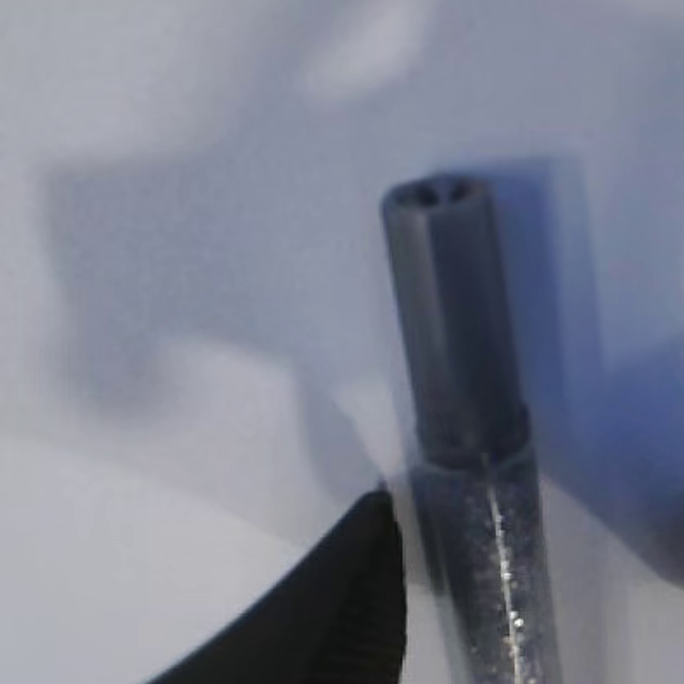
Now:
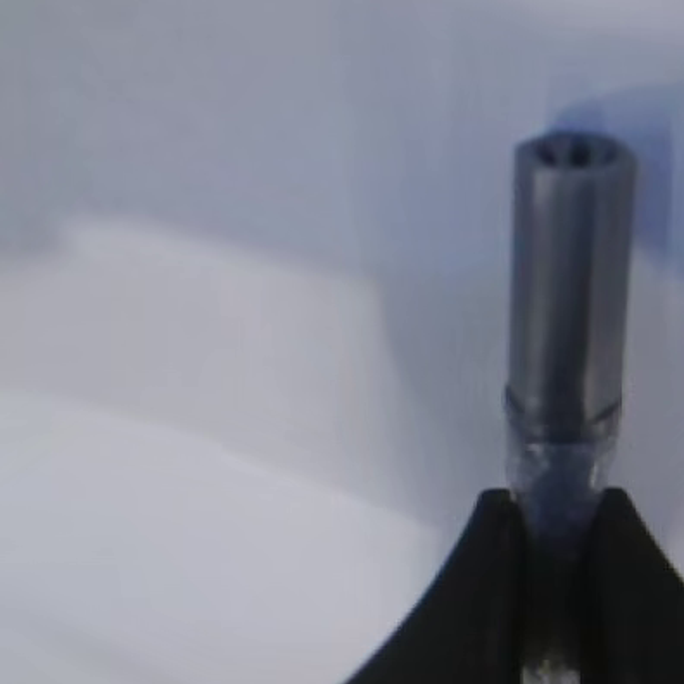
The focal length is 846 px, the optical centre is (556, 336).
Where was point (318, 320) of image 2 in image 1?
[298, 507]
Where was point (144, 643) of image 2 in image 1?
out of view
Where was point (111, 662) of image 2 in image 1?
out of view
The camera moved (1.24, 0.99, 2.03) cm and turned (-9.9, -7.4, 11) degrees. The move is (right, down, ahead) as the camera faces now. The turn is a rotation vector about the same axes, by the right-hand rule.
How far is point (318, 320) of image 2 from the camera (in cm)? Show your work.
Same point in image 1: (298, 507)
Lens distortion: small
With the camera's turn undone = (298, 507) rotated by (9.9, 7.4, -11) degrees = (439, 390)
Parallax in x = 439 - 318 = 121 px
Pixels from centre = 439 - 556 = -117 px
Depth = (focal length * move right - pixels from centre * move ahead) / parallax = (846 * 1.24 - (-117) * 2.03) / 121 = (1049.04 - (-237.51)) / 121 = 1286.55 / 121 = 10.6 cm
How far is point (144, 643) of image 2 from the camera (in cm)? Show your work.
Same point in image 1: out of view, so can't triangulate
Estimated depth ≈ 15.6 cm
